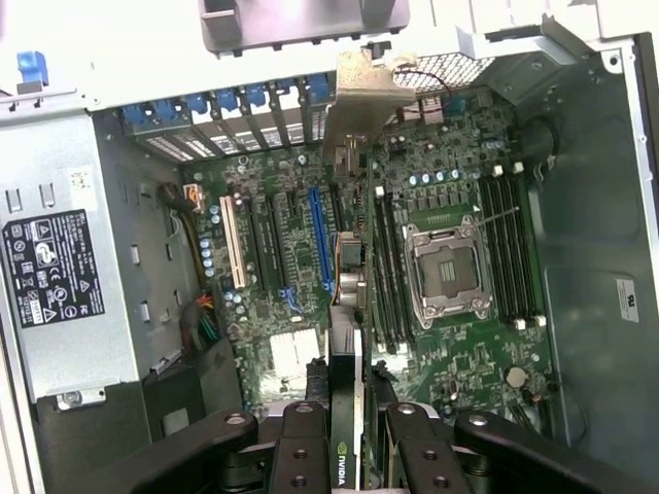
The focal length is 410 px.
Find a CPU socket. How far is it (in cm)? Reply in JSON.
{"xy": [449, 283], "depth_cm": 39.1}
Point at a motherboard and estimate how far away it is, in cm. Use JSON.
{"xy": [460, 342], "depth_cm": 39.5}
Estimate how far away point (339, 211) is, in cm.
38.7
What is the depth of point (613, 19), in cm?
24.3
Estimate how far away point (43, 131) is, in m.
0.24
